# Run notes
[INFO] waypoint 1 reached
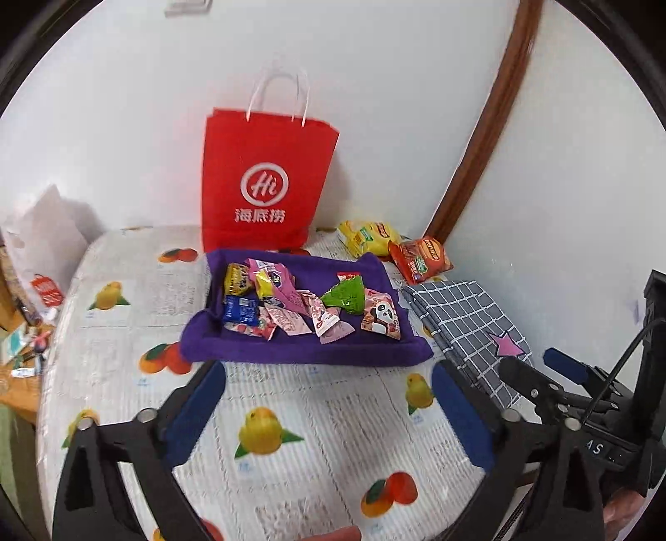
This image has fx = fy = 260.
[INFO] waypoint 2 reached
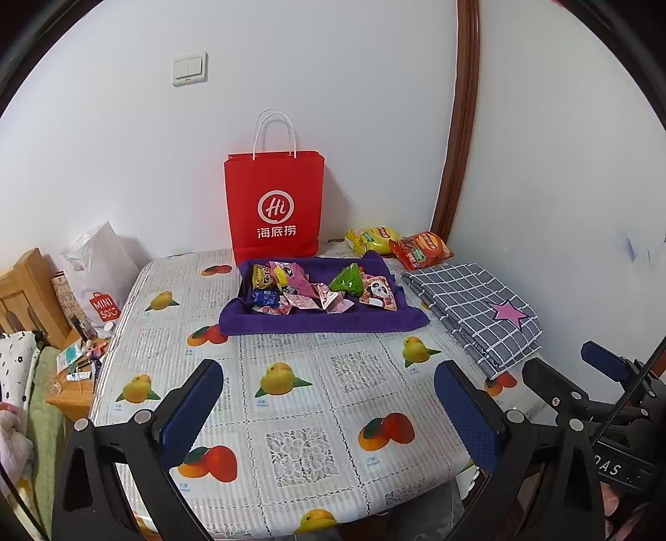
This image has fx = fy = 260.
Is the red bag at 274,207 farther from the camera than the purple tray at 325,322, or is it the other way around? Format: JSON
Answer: {"value": "red bag"}
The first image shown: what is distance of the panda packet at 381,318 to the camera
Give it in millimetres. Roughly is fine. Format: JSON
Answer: {"value_mm": 405}
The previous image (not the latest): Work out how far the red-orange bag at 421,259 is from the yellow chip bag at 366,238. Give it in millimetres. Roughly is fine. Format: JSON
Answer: {"value_mm": 140}
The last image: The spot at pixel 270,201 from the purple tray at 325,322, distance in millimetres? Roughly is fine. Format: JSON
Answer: {"value_mm": 305}
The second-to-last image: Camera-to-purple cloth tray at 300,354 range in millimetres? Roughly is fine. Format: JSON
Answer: {"value_mm": 338}
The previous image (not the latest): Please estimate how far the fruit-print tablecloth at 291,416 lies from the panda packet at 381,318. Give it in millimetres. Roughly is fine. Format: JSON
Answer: {"value_mm": 207}
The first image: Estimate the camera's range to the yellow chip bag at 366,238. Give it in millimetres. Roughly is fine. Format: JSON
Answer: {"value_mm": 578}
